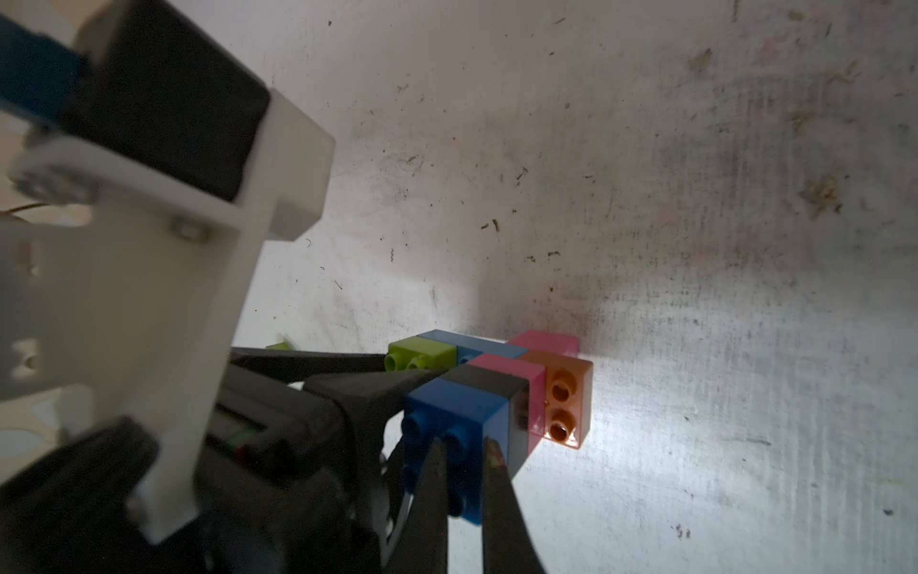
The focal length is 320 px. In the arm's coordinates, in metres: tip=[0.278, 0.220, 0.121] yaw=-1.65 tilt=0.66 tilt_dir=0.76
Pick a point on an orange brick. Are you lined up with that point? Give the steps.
Orange brick: at (565, 398)
Going straight down, the gripper lands at: (468, 463)
Error right in the image ≈ 0.013 m
Error up in the image ≈ 0.001 m
Image right, in the arm's axes = (cos(yaw), sin(yaw)) = (cos(-1.65), sin(-1.65)) = (-0.079, -0.997)
Image up, in the arm's axes = (-sin(yaw), cos(yaw)) = (0.997, -0.079)
Move = error right * image right + error up * image up = 0.013 * (-0.079, -0.997) + 0.001 * (0.997, -0.079) = (0.000, -0.013) m
New position = tip + move = (0.278, 0.220) + (0.000, -0.013) = (0.278, 0.207) m
Length of the move = sqrt(0.000^2 + (-0.013)^2) = 0.013 m
Lined up (within 0.02 m)? 0.013 < 0.02, so yes
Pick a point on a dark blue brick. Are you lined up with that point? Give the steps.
Dark blue brick: at (447, 408)
Going straight down, the gripper lands at: (468, 463)
Error right in the image ≈ -0.007 m
Error up in the image ≈ 0.014 m
Image right, in the arm's axes = (cos(yaw), sin(yaw)) = (cos(-1.65), sin(-1.65)) = (-0.079, -0.997)
Image up, in the arm's axes = (-sin(yaw), cos(yaw)) = (0.997, -0.079)
Move = error right * image right + error up * image up = -0.007 * (-0.079, -0.997) + 0.014 * (0.997, -0.079) = (0.015, 0.006) m
New position = tip + move = (0.278, 0.220) + (0.015, 0.006) = (0.293, 0.226) m
Length of the move = sqrt(0.015^2 + 0.006^2) = 0.016 m
Lined up (within 0.02 m)? 0.016 < 0.02, so yes
